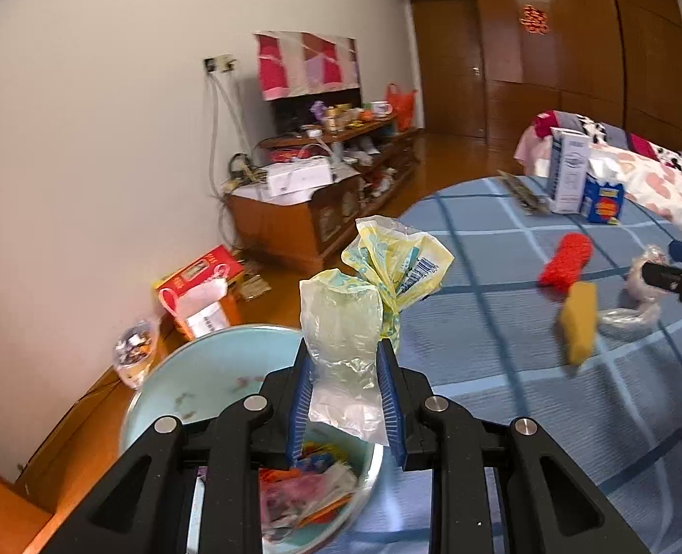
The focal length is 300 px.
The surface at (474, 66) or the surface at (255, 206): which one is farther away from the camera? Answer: the surface at (474, 66)
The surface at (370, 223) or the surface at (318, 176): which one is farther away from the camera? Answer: the surface at (318, 176)
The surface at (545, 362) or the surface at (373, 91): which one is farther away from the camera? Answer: the surface at (373, 91)
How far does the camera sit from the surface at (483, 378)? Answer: approximately 7.3 inches
